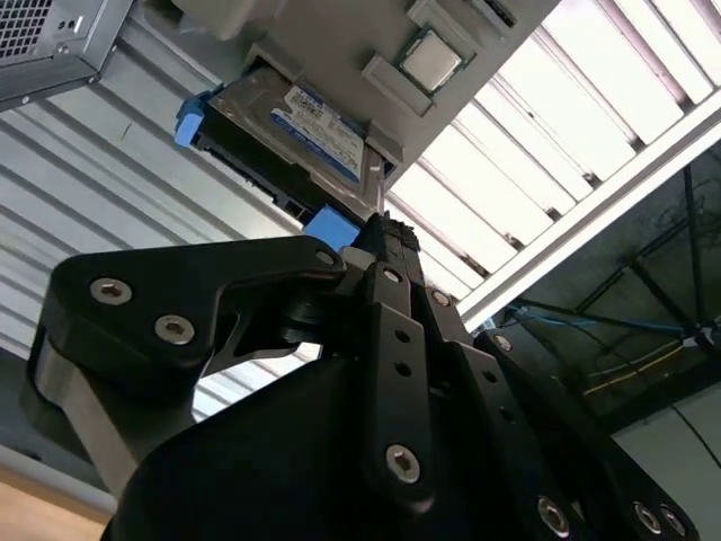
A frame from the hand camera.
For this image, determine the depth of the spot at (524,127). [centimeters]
34.5 centimeters
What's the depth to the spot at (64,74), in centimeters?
29.5 centimeters
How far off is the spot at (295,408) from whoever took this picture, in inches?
2.9 inches
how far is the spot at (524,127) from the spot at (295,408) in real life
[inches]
13.1 inches
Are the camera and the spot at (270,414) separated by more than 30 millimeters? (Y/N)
Y
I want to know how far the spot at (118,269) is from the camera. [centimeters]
7.8 centimeters
